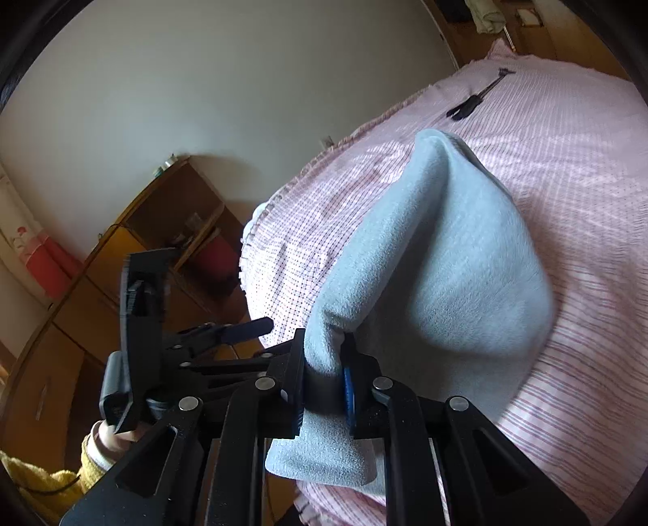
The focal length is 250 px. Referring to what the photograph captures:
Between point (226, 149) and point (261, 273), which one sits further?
point (226, 149)

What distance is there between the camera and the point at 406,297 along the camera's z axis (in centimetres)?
12.2

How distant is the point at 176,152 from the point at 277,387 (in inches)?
64.68

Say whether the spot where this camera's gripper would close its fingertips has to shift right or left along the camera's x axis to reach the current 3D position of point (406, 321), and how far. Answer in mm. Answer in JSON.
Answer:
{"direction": "right", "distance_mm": 41}

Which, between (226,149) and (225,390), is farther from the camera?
(226,149)

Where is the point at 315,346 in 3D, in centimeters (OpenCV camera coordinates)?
(-0.4, 2.9, 9.6)

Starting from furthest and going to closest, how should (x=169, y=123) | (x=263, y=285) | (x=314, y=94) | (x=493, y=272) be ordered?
(x=314, y=94), (x=169, y=123), (x=263, y=285), (x=493, y=272)

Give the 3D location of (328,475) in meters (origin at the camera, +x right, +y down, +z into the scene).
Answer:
(0.001, 0.092, 0.086)

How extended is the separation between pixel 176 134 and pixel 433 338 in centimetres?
166.8

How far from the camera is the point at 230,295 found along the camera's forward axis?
4.266 ft

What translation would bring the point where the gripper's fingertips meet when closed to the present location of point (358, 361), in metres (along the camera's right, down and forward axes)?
(0.012, -0.002, -0.038)

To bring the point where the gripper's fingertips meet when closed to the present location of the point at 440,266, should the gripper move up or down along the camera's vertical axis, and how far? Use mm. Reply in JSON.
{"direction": "up", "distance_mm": 40}

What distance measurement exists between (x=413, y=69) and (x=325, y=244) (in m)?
2.558

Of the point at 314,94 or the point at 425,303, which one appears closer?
the point at 425,303

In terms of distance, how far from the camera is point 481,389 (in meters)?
0.127

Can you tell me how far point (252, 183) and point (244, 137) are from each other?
12.82 inches

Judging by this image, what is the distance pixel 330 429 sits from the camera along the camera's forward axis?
0.295 ft

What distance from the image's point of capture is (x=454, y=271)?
0.392ft

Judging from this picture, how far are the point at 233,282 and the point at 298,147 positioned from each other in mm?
1015

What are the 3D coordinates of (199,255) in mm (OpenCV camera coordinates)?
(-651, -89, 1180)

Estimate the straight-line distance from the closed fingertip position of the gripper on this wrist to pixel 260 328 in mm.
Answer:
126

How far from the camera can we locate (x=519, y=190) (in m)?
0.219

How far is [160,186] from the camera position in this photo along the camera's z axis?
103.2 cm

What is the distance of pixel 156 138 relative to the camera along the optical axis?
3.624 ft

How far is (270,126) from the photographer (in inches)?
56.23

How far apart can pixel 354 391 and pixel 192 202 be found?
1461mm

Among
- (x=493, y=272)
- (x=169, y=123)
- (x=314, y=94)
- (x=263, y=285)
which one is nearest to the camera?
(x=493, y=272)
